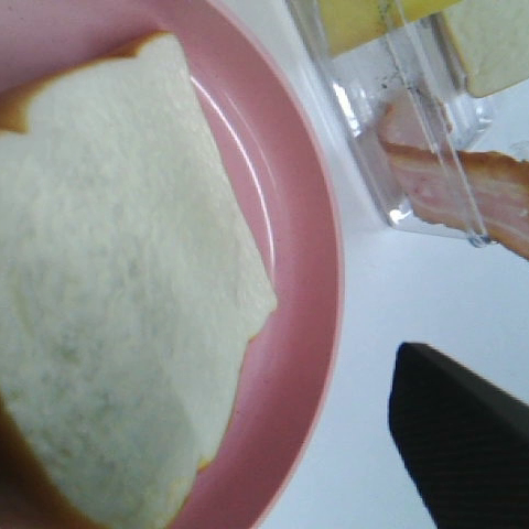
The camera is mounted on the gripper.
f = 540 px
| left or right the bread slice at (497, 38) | right |
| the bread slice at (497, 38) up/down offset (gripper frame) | up: 0.070 m |
